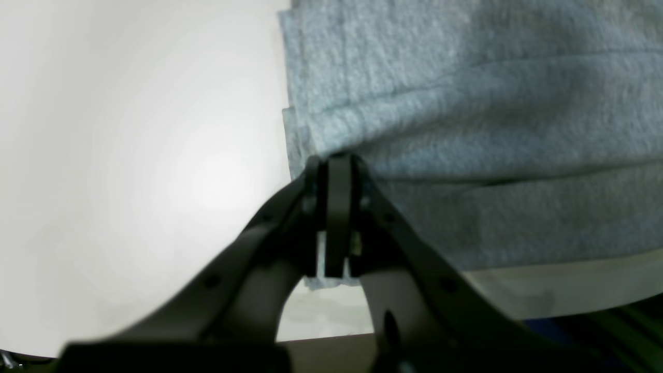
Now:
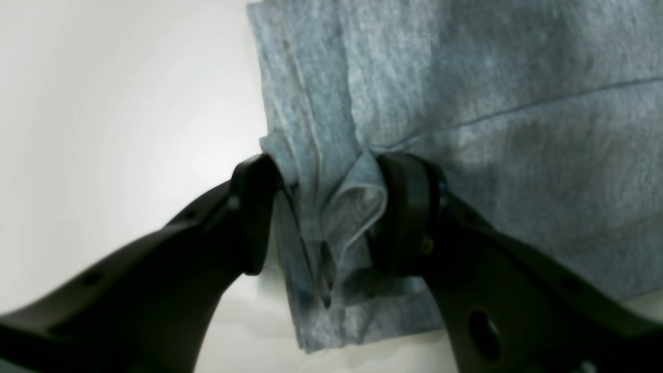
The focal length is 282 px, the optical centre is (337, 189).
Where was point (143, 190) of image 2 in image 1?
[182, 166]
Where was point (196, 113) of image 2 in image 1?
[225, 111]
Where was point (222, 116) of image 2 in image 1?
[243, 114]
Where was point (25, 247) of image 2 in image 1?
[88, 209]
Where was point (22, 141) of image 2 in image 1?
[97, 128]
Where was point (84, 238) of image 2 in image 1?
[135, 202]
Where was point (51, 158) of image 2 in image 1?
[117, 141]
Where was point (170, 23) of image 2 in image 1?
[212, 50]
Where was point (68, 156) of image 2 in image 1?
[130, 139]
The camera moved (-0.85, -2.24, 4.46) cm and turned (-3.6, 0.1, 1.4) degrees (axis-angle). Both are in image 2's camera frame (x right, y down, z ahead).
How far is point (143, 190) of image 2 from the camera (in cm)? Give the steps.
Match in image 1: (182, 166)
Lens distortion: small
With the camera's turn undone = (182, 166) rotated by (3.6, -0.1, -1.4) degrees = (180, 152)
Parallax in y = 152 - 190 = -38 px
Pixels from centre = 152 - 189 = -37 px
Depth = (focal length * move down - pixels from centre * move ahead) / parallax = (282 * (-2.24) - (-37) * 4.46) / (-38) = (-631.68 - (-165.02)) / (-38) = -466.66 / (-38) = 12.3 cm
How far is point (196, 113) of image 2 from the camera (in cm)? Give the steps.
Match in image 1: (225, 111)
Lens distortion: small
With the camera's turn undone = (225, 111) rotated by (3.6, -0.1, -1.4) degrees = (220, 94)
Parallax in x = 220 - 196 = 24 px
Pixels from centre = 220 - 337 = -117 px
Depth = (focal length * move right - pixels from centre * move ahead) / parallax = (282 * (-0.85) - (-117) * 4.46) / 24 = (-239.7 - (-521.82)) / 24 = 282.12 / 24 = 11.8 cm
